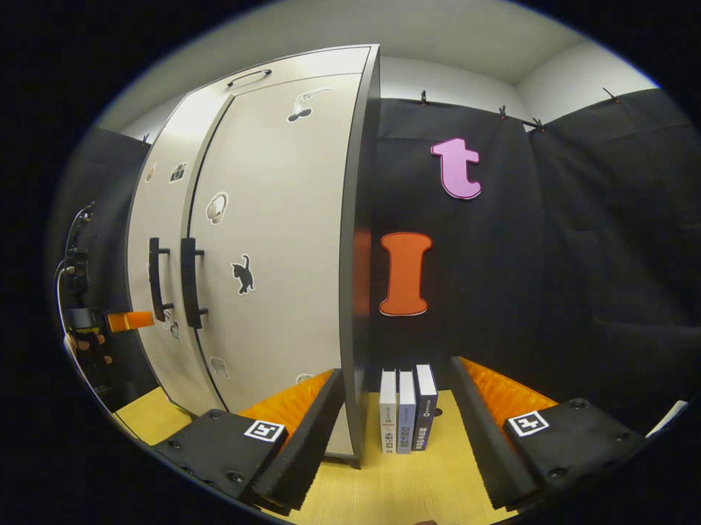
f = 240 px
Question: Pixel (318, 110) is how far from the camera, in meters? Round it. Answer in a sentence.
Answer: Relative to the camera, pixel (318, 110) sits at a depth of 0.28 meters.

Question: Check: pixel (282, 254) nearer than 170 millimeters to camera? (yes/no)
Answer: No.

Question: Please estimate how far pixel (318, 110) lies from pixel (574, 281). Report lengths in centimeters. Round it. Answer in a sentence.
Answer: Measured point to point, pixel (318, 110) and pixel (574, 281) are 87 centimeters apart.

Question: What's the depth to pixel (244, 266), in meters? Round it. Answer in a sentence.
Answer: The range from the camera to pixel (244, 266) is 0.30 meters.

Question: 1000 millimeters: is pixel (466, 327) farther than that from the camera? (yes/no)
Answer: No.

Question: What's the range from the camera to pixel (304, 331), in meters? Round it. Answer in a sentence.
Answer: Pixel (304, 331) lies at roughly 0.29 meters from the camera.

